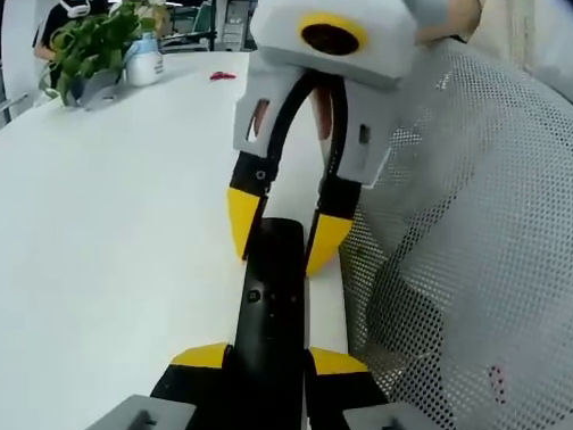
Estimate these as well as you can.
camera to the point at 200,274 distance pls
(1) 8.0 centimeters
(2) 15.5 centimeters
2
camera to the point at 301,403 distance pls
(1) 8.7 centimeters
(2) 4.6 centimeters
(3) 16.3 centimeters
1
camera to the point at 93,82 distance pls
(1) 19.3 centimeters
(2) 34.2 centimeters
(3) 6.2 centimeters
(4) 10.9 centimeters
2
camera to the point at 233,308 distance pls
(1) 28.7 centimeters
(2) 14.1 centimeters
2
